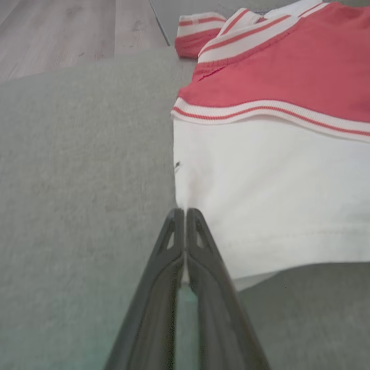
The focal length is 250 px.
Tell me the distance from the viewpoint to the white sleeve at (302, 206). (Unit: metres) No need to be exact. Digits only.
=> 0.12
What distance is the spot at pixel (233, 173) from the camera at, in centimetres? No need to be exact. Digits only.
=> 14
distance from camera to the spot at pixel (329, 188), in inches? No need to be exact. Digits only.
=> 5
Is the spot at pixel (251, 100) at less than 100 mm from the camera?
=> no
